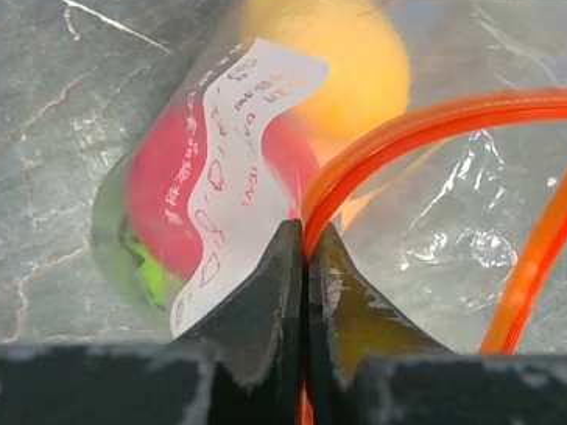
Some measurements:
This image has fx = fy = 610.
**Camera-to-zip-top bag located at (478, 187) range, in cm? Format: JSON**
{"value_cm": 40.2}

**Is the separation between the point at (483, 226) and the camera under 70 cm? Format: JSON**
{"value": true}

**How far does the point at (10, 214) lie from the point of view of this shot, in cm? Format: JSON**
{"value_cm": 38.2}

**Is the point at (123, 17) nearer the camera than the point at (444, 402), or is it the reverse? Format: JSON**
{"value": "point at (444, 402)"}

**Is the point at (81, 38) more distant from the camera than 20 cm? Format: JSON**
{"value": true}

